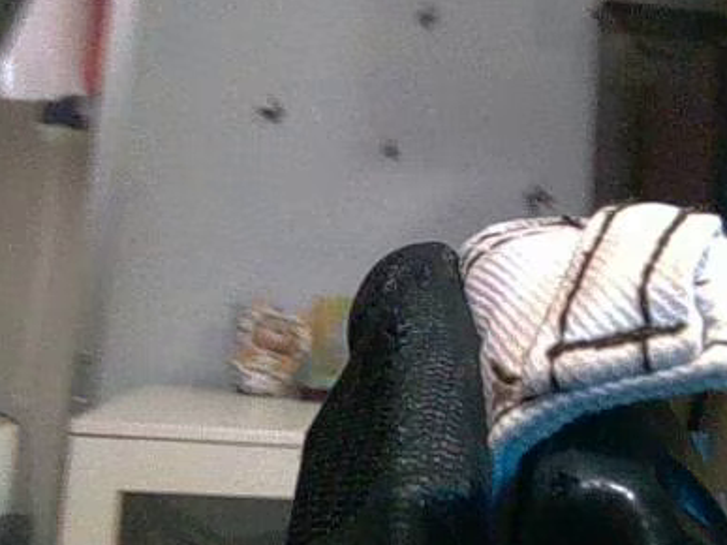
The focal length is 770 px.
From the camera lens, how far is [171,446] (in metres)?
0.940

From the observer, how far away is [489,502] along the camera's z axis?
0.061 m

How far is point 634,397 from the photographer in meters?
0.061

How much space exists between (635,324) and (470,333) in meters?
0.016

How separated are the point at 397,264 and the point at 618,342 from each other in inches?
1.08

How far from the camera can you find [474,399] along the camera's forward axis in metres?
0.064

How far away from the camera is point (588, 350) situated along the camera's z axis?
0.200ft

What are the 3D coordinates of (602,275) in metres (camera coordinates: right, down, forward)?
(0.020, 0.000, 0.064)

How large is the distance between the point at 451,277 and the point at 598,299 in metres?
0.018

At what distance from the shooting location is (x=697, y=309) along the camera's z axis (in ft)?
0.194

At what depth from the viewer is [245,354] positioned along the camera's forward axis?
1207 mm

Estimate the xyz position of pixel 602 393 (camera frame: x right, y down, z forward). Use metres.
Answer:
(0.019, 0.010, 0.061)

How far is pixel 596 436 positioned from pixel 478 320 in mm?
16

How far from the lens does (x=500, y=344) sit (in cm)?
6.7

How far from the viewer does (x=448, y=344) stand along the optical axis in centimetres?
6.7

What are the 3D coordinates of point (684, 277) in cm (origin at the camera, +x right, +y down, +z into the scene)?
(2.6, 0.0, 6.1)
